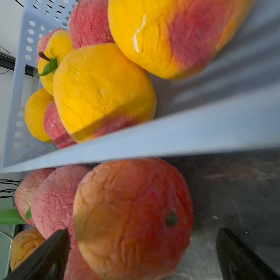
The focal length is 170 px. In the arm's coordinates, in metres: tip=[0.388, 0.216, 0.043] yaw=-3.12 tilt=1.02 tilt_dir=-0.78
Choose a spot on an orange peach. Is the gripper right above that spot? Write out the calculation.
Orange peach: at (131, 212)
Spot straight below the gripper: (144, 236)
Error right in the picture ≈ 0.015 m (as if seen from straight overhead; perspective puts the point's pixel left of the landing spot)
Error up in the picture ≈ 0.017 m
Picture right, in the arm's axes = (cos(yaw), sin(yaw)) = (cos(-3.12), sin(-3.12)) = (-1.000, -0.022)
Picture up, in the arm's axes = (-sin(yaw), cos(yaw)) = (0.022, -1.000)
Move = error right × picture right + error up × picture up = 0.015 × (-1.000, -0.022) + 0.017 × (0.022, -1.000) = (-0.015, -0.017) m
New position = tip + move = (0.388, 0.216) + (-0.015, -0.017) = (0.373, 0.199) m
Length of the move = √((-0.015)² + (-0.017)²) = 0.023 m
Lined up (within 0.02 m)? 0.023 ≥ 0.02, so no
